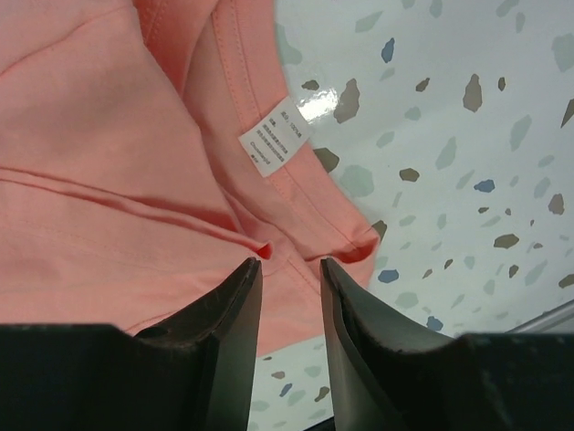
How far into the scene is the spot at pixel x=139, y=144, counting from the camera?
[A] 0.036 m [B] 0.077 m [C] 0.164 m [D] 0.017 m

[C]

What's the camera depth reading for the spot at pixel x=196, y=282?
[A] 0.125 m [B] 0.207 m

[B]

Depth to the spot at pixel x=109, y=145, please.
[A] 0.340 m [B] 0.235 m [C] 0.111 m [D] 0.162 m

[D]

